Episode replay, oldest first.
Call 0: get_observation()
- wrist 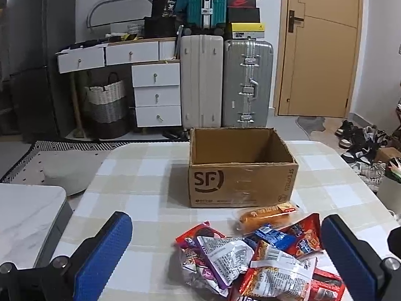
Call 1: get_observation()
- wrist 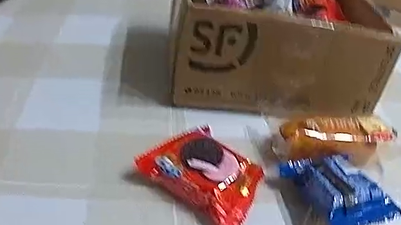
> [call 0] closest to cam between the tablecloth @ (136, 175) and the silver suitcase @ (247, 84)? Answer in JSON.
{"value": "tablecloth"}
